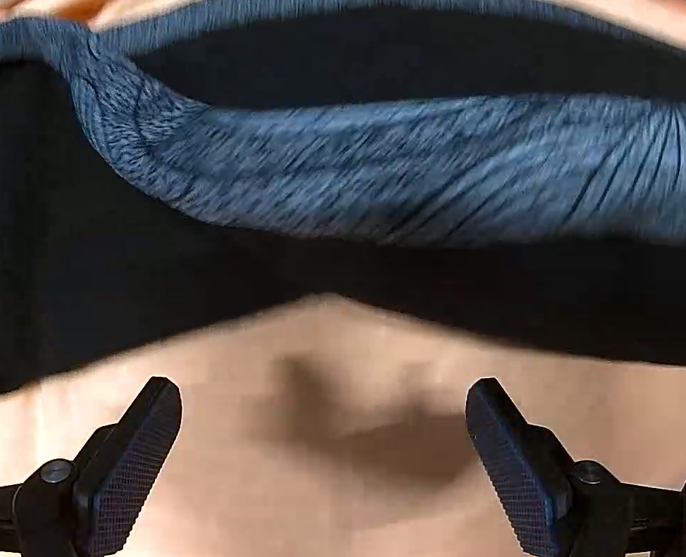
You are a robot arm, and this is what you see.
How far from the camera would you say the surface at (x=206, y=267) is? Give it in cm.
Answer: ~18.7 cm
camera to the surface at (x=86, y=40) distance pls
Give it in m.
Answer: ~0.184 m
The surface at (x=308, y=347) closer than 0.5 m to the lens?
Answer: Yep
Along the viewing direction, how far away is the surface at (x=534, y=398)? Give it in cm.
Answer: ~19.7 cm
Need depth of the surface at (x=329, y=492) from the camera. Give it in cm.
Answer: ~18.4 cm
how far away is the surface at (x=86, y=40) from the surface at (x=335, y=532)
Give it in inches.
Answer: ~11.4 in
